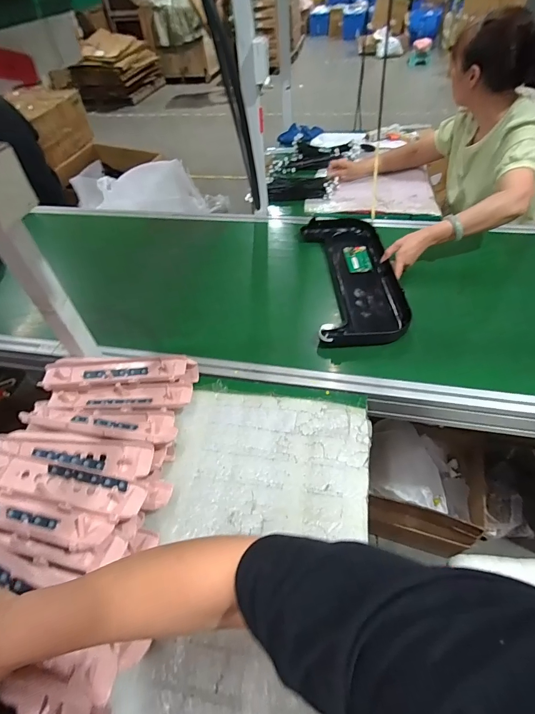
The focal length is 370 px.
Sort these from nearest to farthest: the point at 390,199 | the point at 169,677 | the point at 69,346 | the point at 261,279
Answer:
the point at 169,677 < the point at 69,346 < the point at 261,279 < the point at 390,199

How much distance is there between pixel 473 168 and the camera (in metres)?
1.130

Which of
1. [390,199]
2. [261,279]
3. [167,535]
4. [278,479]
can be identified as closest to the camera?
[167,535]

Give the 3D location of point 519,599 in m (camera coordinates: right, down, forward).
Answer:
(0.108, 0.104, 0.158)

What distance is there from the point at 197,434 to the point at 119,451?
0.143 meters

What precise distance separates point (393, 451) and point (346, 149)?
113.3cm

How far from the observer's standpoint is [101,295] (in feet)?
4.385

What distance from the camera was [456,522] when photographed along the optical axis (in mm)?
1039

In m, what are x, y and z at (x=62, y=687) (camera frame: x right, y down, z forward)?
(-0.210, 0.339, 0.377)

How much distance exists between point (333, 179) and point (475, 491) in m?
1.097

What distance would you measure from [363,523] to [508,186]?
874 mm

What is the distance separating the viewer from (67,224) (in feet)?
3.958

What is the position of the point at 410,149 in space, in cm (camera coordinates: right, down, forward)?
(49.6, -72.2, 127.7)

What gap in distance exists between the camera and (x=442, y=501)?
112.0 centimetres

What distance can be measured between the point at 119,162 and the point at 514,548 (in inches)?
110.14

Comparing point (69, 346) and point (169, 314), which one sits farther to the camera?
point (169, 314)

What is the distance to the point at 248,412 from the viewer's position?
702mm

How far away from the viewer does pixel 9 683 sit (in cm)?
37.7

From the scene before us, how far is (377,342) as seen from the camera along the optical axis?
0.786m

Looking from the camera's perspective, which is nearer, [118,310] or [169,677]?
[169,677]

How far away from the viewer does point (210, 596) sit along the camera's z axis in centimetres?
29.1

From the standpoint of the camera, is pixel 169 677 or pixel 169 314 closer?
pixel 169 677

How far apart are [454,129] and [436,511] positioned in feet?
3.937
